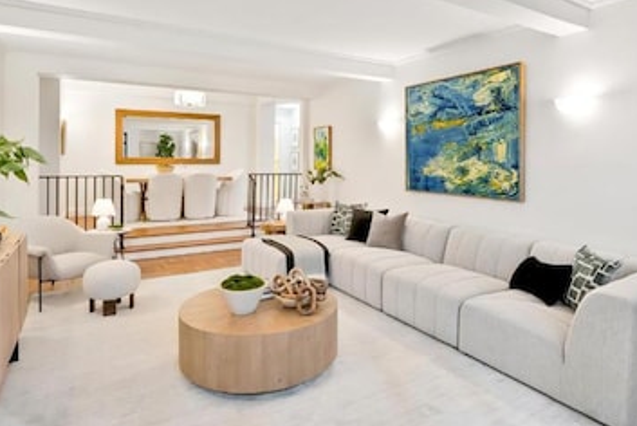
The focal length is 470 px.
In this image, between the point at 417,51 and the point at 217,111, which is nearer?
the point at 417,51

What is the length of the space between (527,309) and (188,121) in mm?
8423

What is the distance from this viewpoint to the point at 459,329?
133 inches

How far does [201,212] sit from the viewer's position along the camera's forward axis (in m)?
8.02

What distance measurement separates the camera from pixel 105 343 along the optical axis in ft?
11.8

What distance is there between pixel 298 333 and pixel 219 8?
2.77 meters

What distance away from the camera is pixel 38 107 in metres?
5.74

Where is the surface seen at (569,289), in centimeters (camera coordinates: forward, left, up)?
(312, -172, -52)

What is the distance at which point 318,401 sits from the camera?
109 inches

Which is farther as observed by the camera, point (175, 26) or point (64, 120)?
point (64, 120)

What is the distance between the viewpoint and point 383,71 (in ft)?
18.8

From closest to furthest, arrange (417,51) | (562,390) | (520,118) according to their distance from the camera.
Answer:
(562,390) → (520,118) → (417,51)

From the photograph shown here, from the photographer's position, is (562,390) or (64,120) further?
(64,120)

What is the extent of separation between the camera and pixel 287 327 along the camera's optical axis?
2.91 m

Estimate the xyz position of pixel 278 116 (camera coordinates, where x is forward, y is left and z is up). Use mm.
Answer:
(10785, 883, 2251)

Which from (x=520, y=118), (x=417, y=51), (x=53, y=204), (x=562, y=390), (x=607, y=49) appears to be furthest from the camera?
(x=53, y=204)

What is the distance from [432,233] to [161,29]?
3.30 meters

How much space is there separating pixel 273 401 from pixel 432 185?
3119 mm

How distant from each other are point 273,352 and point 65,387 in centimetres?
128

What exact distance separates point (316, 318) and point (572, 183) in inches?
93.8

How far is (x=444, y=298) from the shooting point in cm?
351

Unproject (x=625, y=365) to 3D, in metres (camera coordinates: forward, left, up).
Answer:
(2.34, -1.57, -0.78)

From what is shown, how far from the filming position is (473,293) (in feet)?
11.3
